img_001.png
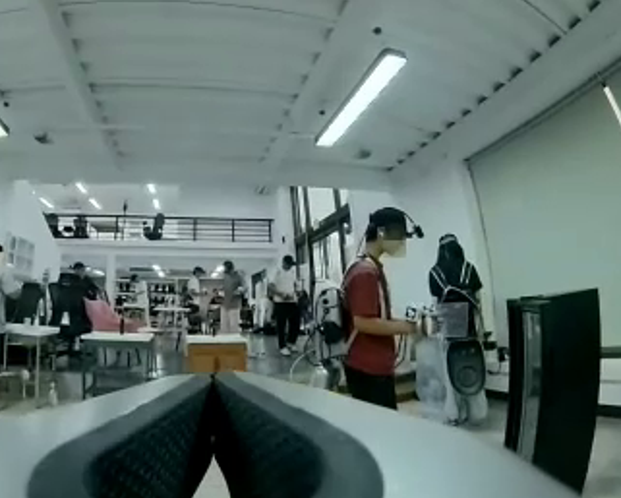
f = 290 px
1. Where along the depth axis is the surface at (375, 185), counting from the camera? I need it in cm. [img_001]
424 cm
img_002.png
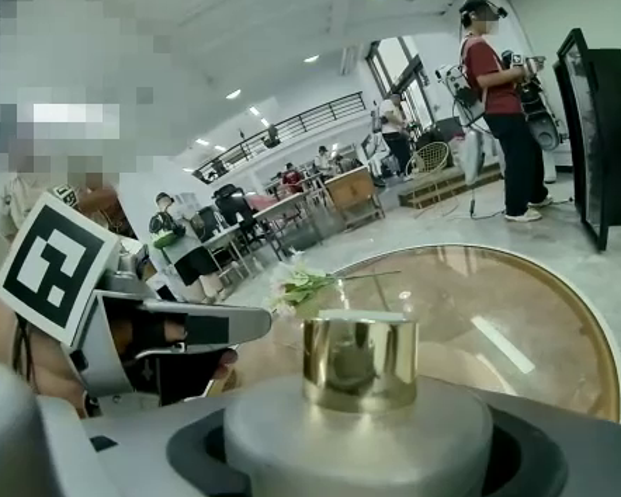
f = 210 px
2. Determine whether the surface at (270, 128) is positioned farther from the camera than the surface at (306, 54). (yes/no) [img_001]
yes
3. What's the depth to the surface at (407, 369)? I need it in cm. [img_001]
361 cm
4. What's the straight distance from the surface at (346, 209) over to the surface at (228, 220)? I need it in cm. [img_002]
198 cm
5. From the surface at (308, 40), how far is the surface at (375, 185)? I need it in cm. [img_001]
263 cm
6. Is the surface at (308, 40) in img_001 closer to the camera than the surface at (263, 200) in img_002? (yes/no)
yes
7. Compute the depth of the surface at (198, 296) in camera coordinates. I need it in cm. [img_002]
306 cm
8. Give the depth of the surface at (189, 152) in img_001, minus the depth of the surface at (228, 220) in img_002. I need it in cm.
-59 cm
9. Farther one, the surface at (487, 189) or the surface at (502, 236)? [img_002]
the surface at (487, 189)
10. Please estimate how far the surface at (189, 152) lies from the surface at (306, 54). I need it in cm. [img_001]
180 cm
